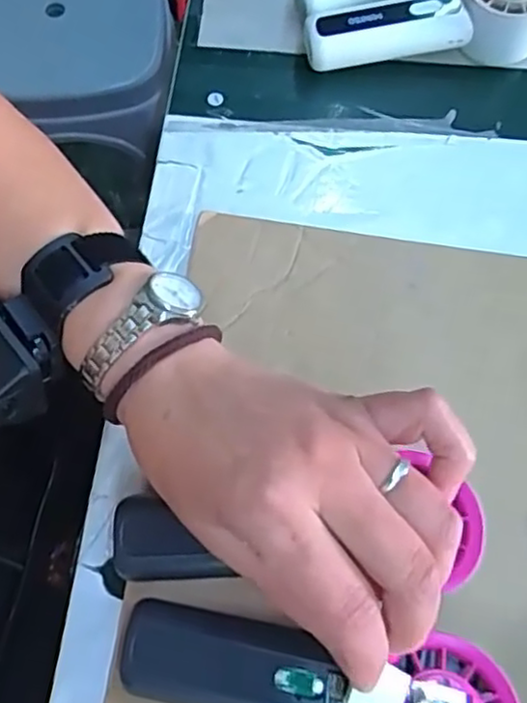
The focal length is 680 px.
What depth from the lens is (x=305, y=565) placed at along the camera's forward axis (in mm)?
242

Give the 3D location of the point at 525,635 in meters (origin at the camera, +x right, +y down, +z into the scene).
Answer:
(0.122, 0.131, 0.360)

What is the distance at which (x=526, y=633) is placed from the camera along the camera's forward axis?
360mm

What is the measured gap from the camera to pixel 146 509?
32.3cm

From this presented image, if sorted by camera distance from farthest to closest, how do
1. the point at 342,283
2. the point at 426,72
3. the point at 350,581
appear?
the point at 426,72 > the point at 342,283 > the point at 350,581

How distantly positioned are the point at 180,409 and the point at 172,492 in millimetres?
33

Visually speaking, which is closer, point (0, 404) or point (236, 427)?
point (236, 427)

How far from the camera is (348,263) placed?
1.316 ft

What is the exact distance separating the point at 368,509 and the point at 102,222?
0.178 m

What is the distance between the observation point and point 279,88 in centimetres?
44.9

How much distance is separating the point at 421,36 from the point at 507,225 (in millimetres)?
136

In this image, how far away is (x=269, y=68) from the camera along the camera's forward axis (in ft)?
1.497

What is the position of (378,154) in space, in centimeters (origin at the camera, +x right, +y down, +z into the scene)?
(7.4, -12.7, 43.2)

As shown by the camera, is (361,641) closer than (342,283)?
Yes

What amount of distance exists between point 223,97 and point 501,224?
193mm

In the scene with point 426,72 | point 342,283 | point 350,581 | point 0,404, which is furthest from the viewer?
point 426,72

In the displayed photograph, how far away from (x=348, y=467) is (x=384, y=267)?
0.179 m

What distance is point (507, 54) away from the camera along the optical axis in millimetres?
446

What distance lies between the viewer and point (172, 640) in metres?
0.309

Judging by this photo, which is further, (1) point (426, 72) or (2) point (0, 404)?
(1) point (426, 72)

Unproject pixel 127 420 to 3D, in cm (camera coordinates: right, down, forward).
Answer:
(-5.9, 2.9, 29.4)

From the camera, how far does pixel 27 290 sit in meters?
0.309

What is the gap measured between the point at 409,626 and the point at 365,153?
0.921ft
